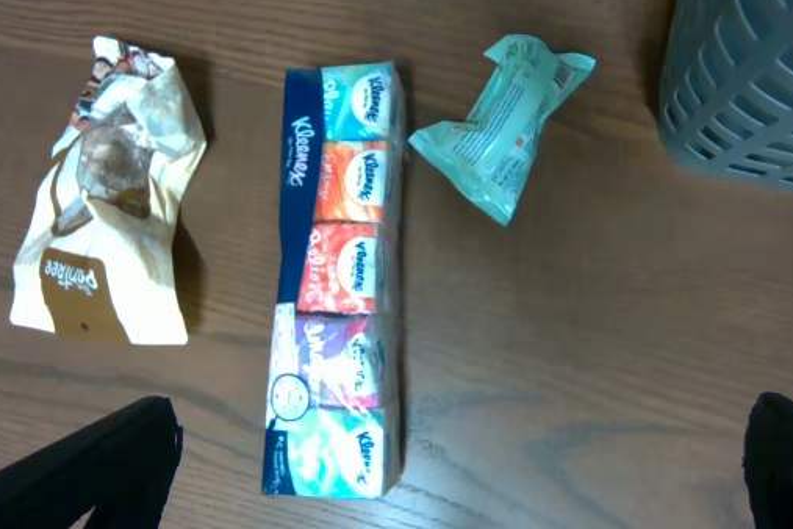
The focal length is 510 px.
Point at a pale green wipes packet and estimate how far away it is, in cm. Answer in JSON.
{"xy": [480, 147], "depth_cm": 33.1}
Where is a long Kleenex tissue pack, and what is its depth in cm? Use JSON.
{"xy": [330, 456], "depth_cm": 29.1}
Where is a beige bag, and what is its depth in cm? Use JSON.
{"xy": [94, 260], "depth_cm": 33.3}
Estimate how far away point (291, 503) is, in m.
0.343
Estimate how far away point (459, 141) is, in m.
0.333
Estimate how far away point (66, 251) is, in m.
0.344
